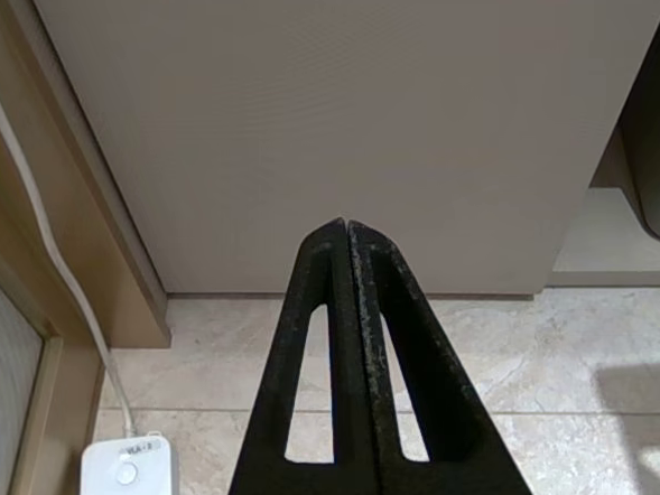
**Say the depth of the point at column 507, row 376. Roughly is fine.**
Its depth is about 77 centimeters.

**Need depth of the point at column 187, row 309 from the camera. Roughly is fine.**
It's 82 centimeters away.

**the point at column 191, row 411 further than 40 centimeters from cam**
yes

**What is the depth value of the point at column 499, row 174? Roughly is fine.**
Depth: 63 centimeters.

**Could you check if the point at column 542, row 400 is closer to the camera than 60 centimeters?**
no

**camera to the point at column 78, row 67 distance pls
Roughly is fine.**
I'd estimate 52 centimeters.

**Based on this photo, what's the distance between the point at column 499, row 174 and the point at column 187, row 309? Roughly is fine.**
That's roughly 38 centimeters.

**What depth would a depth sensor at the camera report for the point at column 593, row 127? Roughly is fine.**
I'd say 58 centimeters.

